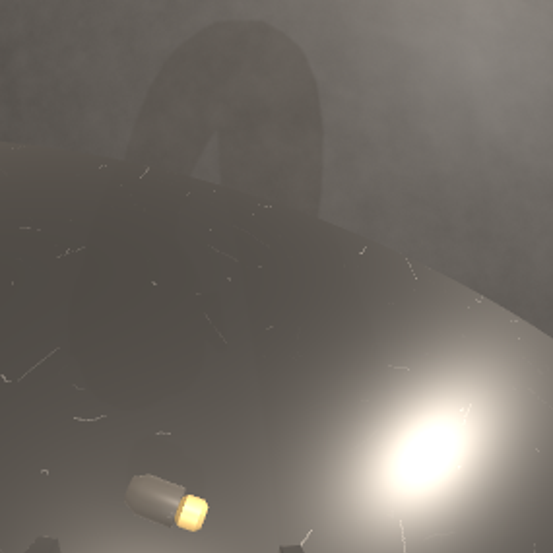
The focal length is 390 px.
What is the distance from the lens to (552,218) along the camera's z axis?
504 millimetres

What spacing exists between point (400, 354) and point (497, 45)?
1.460 feet

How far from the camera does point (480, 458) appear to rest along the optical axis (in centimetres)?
26.7

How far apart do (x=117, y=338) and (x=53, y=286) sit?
3.42 inches

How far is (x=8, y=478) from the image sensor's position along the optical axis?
15.4cm

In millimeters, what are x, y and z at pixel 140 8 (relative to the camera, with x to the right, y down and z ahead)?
(-184, -439, 505)

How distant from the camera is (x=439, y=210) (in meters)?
0.558

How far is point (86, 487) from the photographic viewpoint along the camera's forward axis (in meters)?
0.166

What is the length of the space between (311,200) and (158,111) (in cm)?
28.2

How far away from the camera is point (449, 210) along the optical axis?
21.80 inches

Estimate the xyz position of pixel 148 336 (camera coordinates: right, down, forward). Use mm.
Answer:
(-93, 42, 274)

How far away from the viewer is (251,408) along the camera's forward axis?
0.805ft

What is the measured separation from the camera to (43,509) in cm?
14.8
